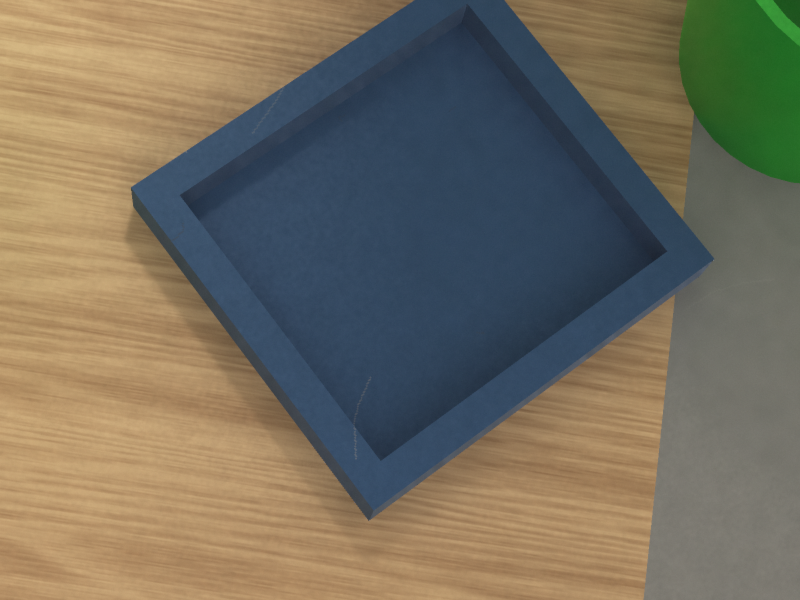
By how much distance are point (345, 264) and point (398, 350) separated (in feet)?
0.079

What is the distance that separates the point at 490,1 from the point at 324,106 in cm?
4.8

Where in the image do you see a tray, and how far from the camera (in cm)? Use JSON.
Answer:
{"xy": [419, 239], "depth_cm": 43.8}

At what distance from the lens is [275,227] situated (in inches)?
17.15

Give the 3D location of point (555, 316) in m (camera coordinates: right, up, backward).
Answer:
(0.036, -0.004, -0.436)

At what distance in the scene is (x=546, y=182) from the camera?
445 mm

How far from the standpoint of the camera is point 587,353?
0.425 meters

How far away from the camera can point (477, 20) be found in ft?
1.461

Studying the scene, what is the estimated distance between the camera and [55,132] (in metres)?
0.440

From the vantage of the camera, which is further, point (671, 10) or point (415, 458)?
point (671, 10)

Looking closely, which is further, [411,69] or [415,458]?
[411,69]

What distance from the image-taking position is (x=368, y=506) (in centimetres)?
41.1

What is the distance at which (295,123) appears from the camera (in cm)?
43.6

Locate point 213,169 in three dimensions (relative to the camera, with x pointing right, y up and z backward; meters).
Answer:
(-0.043, 0.030, -0.427)

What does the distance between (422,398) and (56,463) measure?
0.084 metres

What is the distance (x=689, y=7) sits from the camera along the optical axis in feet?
1.419

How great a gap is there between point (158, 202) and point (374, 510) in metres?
0.086

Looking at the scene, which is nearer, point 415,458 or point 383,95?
point 415,458
